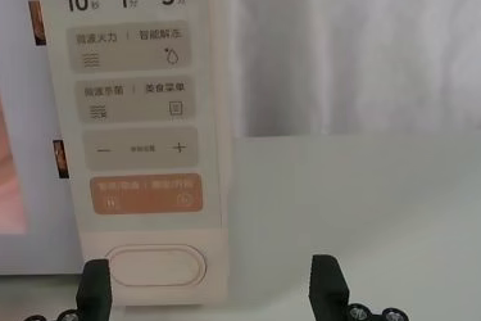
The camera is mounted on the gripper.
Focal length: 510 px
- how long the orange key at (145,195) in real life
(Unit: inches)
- ~2.3 inches
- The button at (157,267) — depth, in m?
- ~0.285 meters
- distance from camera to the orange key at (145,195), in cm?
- ~26.8 centimeters
